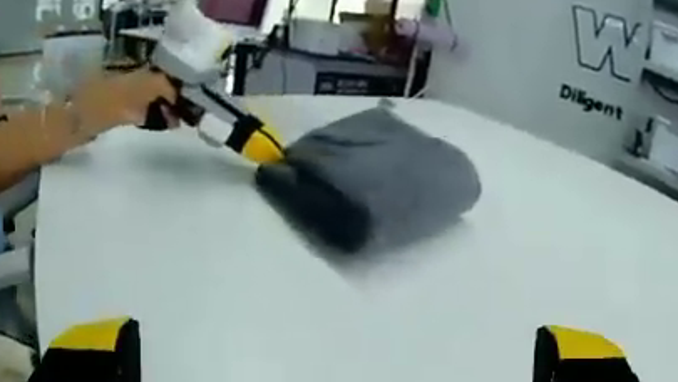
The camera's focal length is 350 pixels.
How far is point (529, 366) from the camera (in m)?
0.175
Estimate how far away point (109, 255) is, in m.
0.214
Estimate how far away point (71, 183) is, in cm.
28.8
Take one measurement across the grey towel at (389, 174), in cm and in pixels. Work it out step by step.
Real size ≈ 17.7 cm
Edge pixels: (289, 217), (456, 147)
Apparent size = sqrt((456 - 289)^2 + (217 - 147)^2) = 181 px
